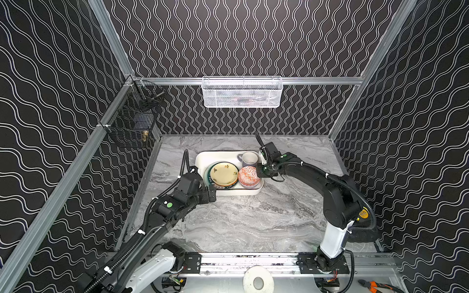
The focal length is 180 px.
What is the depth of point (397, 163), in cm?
74.4
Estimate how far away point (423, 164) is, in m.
0.633
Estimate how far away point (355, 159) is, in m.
1.031
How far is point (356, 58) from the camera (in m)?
0.875
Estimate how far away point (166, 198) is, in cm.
54.1
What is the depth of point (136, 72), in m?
0.929
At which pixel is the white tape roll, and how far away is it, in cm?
(251, 272), 73.4 cm
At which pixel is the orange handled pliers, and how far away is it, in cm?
(373, 286), 70.2 cm
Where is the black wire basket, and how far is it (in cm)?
(131, 124), 95.6 cm
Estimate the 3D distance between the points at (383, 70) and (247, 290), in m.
1.114
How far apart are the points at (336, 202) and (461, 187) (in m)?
0.380
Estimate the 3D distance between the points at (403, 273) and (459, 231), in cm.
32.0
